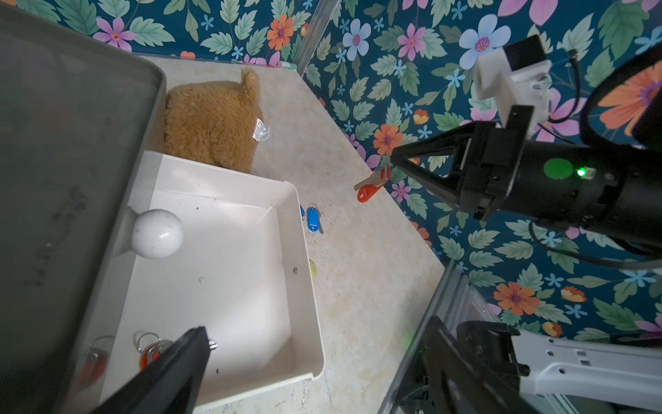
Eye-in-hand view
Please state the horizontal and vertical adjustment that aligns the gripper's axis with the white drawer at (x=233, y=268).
left by 3.8 in / down by 3.3 in
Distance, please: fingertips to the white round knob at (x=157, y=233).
roughly 4.3 in
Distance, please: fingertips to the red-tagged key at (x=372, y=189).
roughly 6.8 in
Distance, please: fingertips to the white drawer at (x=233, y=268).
roughly 7.5 in
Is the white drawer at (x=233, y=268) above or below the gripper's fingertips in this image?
above
